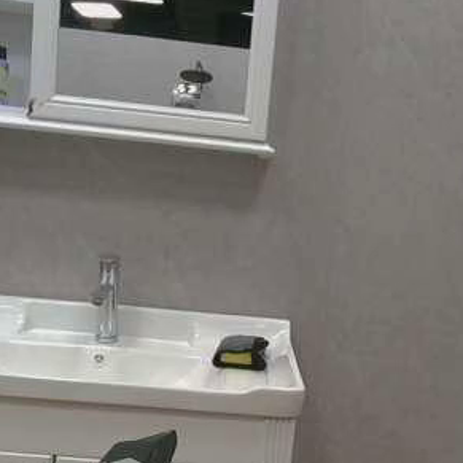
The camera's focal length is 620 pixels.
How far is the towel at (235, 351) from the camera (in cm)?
122.7
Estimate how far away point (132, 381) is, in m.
1.29
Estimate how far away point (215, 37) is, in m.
1.27
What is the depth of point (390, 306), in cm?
145.7
